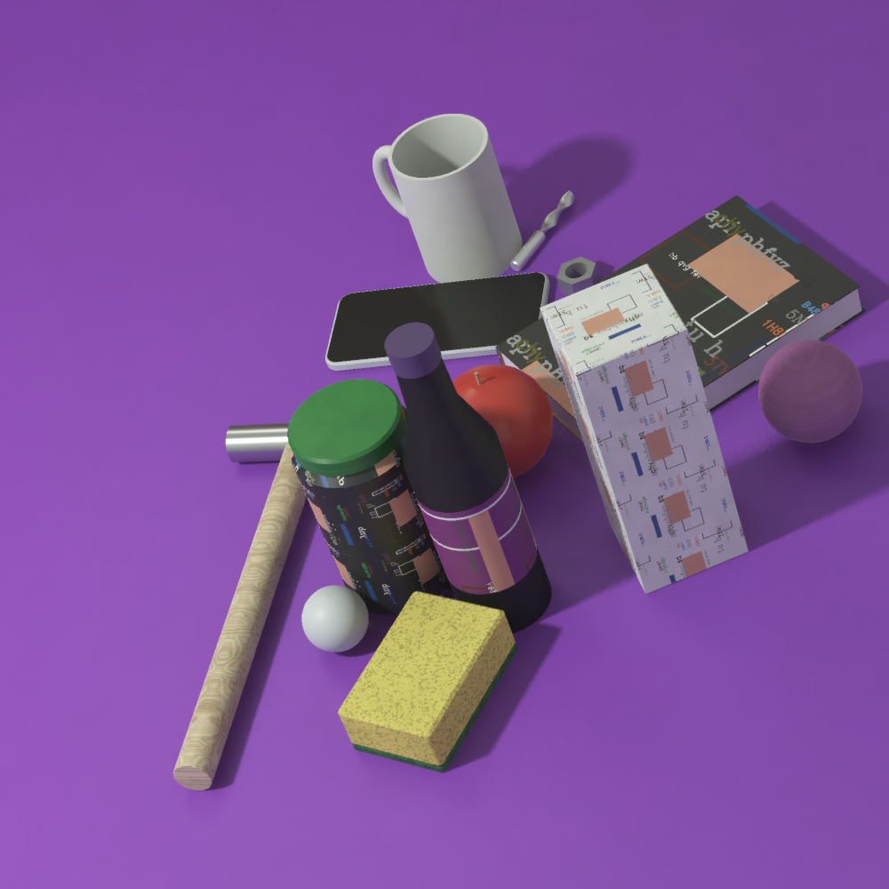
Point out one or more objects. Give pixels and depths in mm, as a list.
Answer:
- sponge [428,681]: 1596 mm
- nut [579,271]: 1881 mm

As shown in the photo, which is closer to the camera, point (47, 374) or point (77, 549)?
point (77, 549)

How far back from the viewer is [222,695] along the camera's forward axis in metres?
1.65

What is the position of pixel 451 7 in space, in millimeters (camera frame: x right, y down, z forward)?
(6, -363, 2172)

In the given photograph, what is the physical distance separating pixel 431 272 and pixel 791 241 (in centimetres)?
27.3

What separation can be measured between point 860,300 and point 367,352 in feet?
1.15

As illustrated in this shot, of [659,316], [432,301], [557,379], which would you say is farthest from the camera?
[432,301]

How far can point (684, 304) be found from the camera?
1798 millimetres

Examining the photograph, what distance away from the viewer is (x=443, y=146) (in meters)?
1.91

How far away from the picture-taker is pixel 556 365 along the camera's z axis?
1.79 m

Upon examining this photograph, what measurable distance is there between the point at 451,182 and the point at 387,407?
28.3 centimetres

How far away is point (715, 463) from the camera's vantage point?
1.60 m

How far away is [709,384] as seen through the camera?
1.74 m

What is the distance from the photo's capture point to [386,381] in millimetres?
1860

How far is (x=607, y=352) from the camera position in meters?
1.52

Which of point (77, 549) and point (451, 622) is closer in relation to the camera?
point (451, 622)

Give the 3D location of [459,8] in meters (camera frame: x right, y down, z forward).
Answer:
(0.012, -0.361, 2.168)

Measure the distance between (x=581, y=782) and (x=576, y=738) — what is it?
35 millimetres
